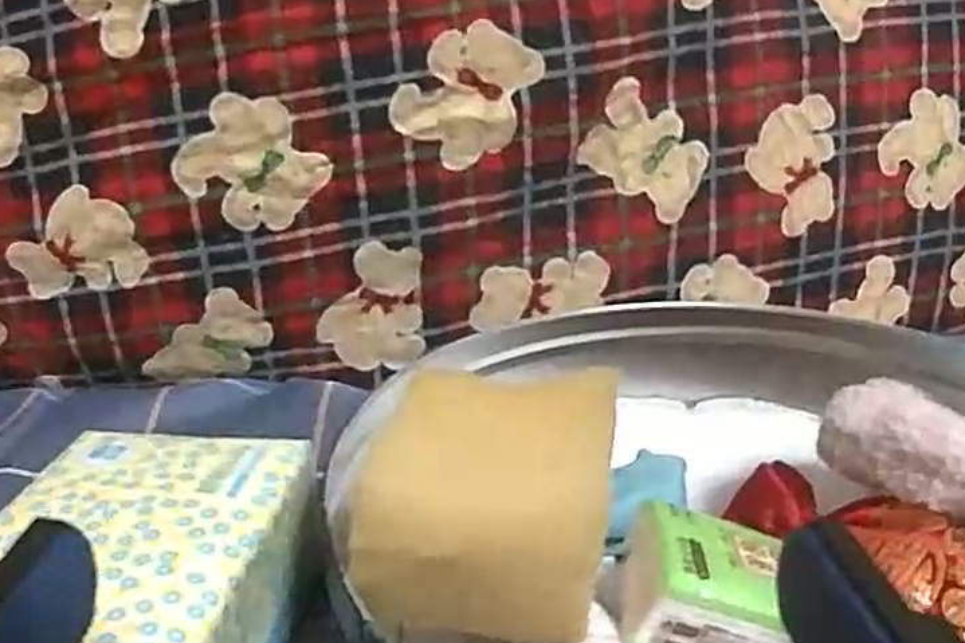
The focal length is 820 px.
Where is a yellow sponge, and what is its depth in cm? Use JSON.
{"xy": [478, 510], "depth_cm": 17.3}
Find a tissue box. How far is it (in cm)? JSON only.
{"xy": [149, 581], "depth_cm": 19.9}
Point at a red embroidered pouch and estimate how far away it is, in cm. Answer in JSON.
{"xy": [926, 561], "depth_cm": 19.8}
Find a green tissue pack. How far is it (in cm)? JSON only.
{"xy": [706, 598], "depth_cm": 17.0}
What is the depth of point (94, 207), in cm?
39.1
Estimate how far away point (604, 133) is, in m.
0.415
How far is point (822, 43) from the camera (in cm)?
40.7
